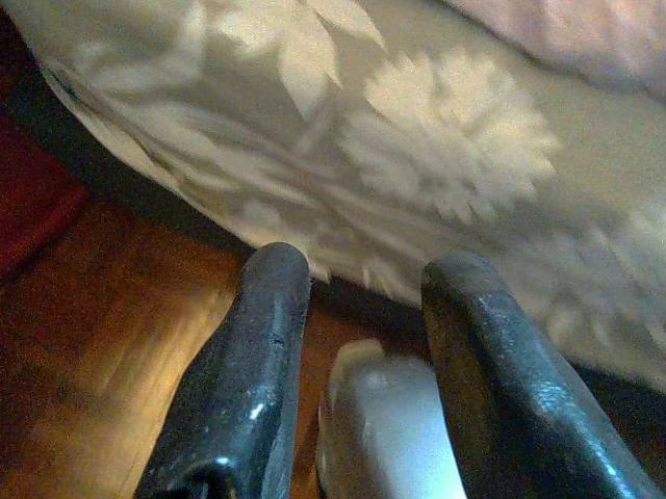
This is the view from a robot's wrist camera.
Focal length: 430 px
Query: What depth does the camera see point 412,267 at?
Result: approx. 13 in
Query: delta depth point 105,313 vs point 605,257?
Result: approx. 12 in
Query: So how far is the wooden floor at 95,352 from point 412,267?
Result: approx. 17 in
Query: Distance of the wooden floor at 95,352 from the lens?
Result: approx. 21 in
